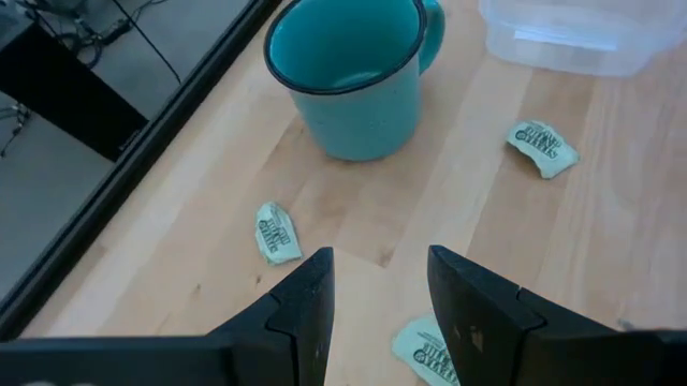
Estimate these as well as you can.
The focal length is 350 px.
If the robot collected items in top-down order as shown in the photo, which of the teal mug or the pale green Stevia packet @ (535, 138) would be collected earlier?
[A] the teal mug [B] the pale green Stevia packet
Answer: [A]
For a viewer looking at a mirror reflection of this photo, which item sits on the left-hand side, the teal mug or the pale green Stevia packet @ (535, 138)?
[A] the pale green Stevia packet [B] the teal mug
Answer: [A]
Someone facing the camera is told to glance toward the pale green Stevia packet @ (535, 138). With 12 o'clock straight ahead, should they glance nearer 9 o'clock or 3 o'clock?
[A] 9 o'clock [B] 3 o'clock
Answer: [A]
